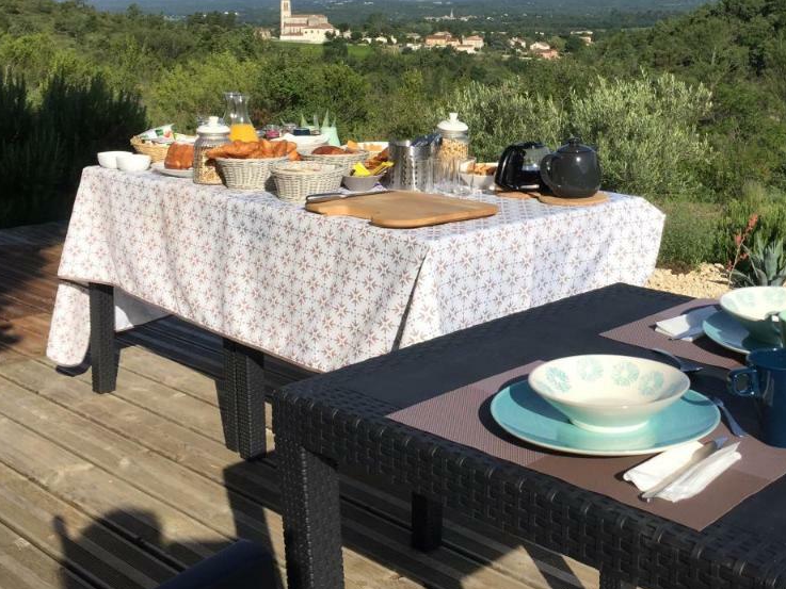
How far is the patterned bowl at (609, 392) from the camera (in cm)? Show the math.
Opposite edges: (527, 382), (690, 382)
Actual size ≈ 18.1 cm
Apparent size = 690 - 527 = 163 px
Focal length ≈ 990 px
Distance = focal length × actual size / apparent size = 990 × 18.1 / 163 = 109.9 cm
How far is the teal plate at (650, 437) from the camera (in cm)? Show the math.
Opposite edges: (488, 409), (717, 428)
Actual size ≈ 24.7 cm
Apparent size = √((717 - 488)² + (428 - 409)²) = 230 px
Distance = focal length × actual size / apparent size = 990 × 24.7 / 230 = 106.3 cm
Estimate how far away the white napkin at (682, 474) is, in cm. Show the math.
Opposite edges: (625, 481), (739, 441)
Actual size ≈ 12.1 cm
Apparent size = √((739 - 625)² + (481 - 441)²) = 121 px
Distance = focal length × actual size / apparent size = 990 × 12.1 / 121 = 99.0 cm
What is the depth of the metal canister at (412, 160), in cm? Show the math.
Opposite edges: (420, 136), (420, 192)
Actual size ≈ 14.5 cm
Apparent size = 192 - 136 = 56 px
Distance = focal length × actual size / apparent size = 990 × 14.5 / 56 = 256.3 cm
